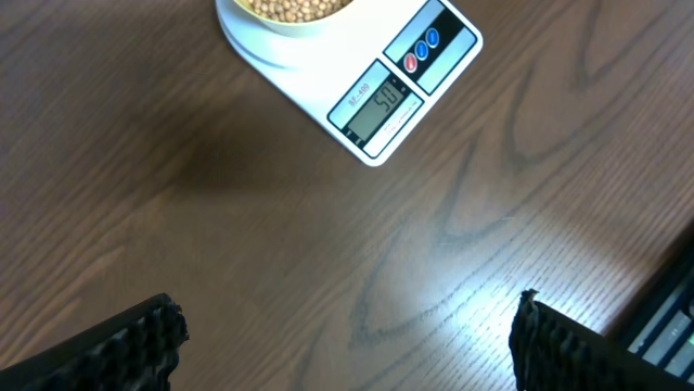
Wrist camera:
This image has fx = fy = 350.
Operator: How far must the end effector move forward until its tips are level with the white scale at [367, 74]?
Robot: Looks like 0.24 meters.
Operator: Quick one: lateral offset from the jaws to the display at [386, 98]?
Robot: Around 0.03 meters to the right.
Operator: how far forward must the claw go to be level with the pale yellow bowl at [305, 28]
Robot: 0.21 meters from the fingertips.
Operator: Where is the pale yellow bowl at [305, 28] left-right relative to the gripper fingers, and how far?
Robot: It's 0.03 meters to the left.
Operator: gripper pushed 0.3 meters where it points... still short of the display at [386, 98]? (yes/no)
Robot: No.
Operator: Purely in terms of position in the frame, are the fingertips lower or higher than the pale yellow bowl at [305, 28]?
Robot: In the frame, the fingertips appear lower than the pale yellow bowl at [305, 28].
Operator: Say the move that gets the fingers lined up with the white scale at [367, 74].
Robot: Just 0.01 meters to the right and 0.03 meters up.
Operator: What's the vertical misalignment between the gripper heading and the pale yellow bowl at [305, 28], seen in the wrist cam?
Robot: You need 0.07 meters up.
